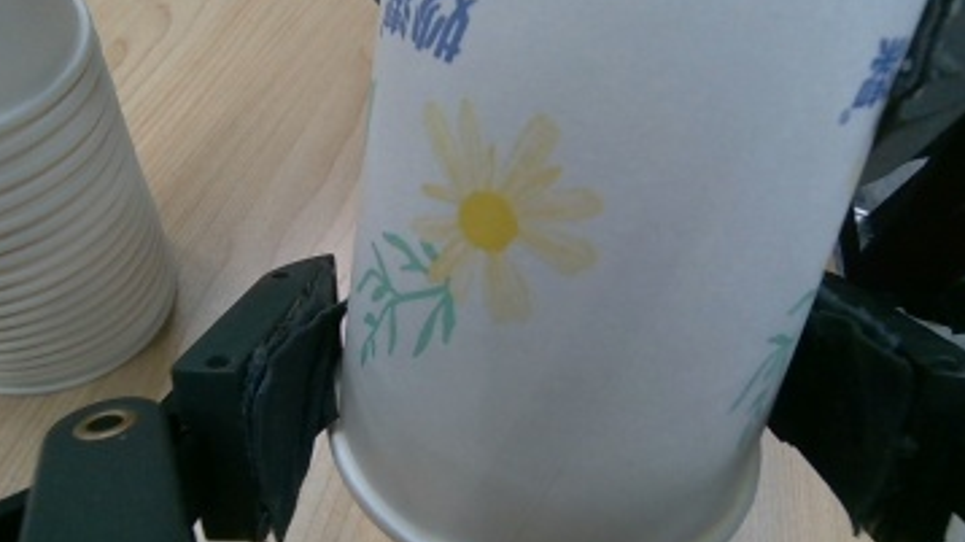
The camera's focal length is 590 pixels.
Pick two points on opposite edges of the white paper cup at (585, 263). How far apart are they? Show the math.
Physical span ≈ 5.6 cm
Edge pixels: (360, 238), (812, 289)
Span in the image = √((812 − 360)² + (289 − 238)²) = 455 px
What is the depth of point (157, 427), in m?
0.063
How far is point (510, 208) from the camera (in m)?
0.062
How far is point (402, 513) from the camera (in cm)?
8.3
